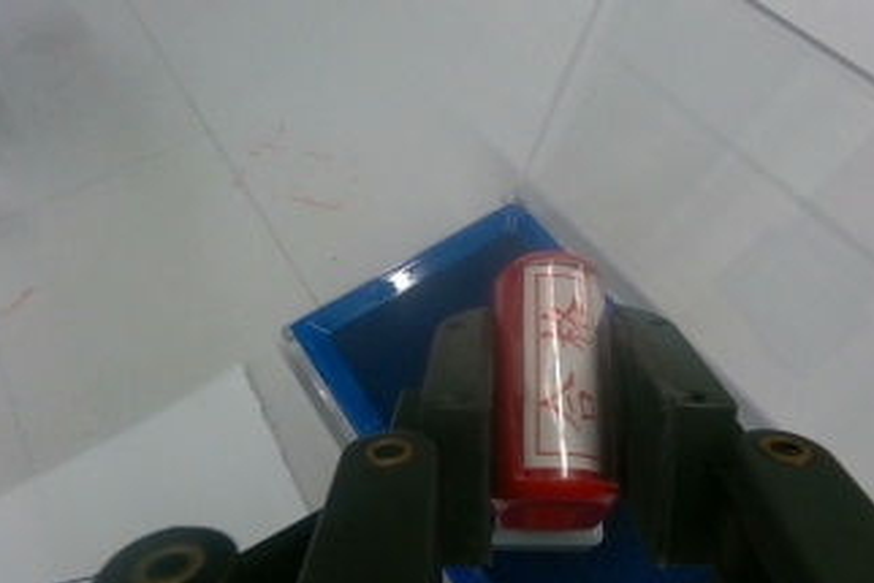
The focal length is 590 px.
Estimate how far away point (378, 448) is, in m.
0.072
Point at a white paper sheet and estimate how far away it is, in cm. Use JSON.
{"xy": [188, 470], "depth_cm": 16.6}
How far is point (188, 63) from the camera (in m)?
0.251
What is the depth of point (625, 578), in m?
0.140
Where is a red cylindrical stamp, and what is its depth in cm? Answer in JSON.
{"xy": [552, 492], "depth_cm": 8.3}
